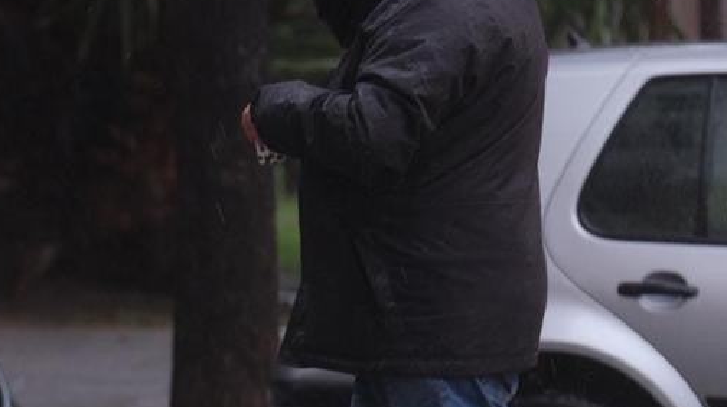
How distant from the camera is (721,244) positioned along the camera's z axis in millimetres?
13961

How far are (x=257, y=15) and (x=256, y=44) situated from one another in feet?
0.29

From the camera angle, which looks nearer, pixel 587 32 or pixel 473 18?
pixel 473 18

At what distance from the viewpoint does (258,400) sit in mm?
18467

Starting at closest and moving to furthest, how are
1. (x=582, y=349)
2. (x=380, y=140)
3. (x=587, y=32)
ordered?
(x=380, y=140)
(x=582, y=349)
(x=587, y=32)

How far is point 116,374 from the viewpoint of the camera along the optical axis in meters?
23.8

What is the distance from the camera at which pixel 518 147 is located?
33.0 ft

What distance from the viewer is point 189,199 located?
18.3m

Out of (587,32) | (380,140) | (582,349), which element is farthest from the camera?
(587,32)

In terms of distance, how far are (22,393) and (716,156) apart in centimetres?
859

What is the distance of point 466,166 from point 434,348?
31cm

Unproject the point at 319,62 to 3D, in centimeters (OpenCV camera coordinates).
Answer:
(-19, -60, 2564)

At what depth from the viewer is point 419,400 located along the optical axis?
9902 millimetres

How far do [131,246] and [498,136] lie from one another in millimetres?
19464

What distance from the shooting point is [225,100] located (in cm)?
1811

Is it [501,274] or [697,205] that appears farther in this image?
[697,205]

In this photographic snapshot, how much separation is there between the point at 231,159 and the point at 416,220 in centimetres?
823

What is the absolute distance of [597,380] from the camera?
1398 centimetres

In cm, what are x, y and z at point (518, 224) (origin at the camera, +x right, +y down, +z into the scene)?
(26, 3, 1001)

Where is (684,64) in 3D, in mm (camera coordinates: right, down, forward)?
(768, -333, 14441)

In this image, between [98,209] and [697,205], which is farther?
[98,209]

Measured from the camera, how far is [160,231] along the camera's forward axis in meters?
29.2

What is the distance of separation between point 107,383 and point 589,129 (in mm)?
8984
